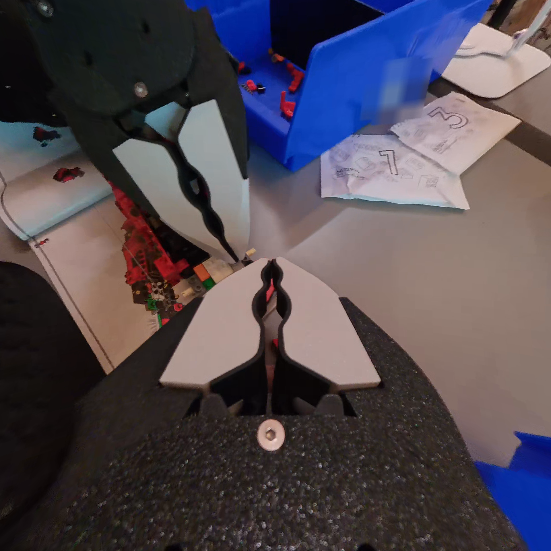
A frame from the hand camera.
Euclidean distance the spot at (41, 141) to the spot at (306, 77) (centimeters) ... 28
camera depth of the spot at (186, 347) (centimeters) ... 7
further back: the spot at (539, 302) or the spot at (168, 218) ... spot at (539, 302)
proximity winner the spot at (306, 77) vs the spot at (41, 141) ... spot at (306, 77)
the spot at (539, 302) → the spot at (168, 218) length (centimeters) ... 28
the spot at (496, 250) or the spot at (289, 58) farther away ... spot at (289, 58)
